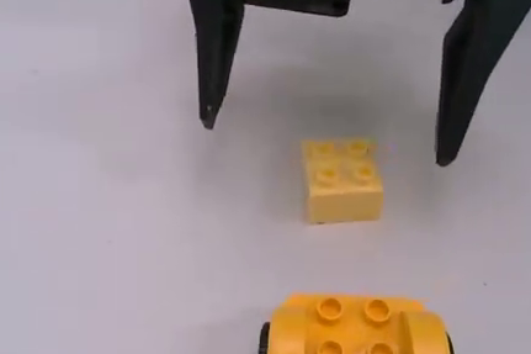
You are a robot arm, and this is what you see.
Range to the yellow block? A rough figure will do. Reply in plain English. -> It's roughly 207 millimeters from the lens.
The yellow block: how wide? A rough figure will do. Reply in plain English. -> Something like 33 millimeters.
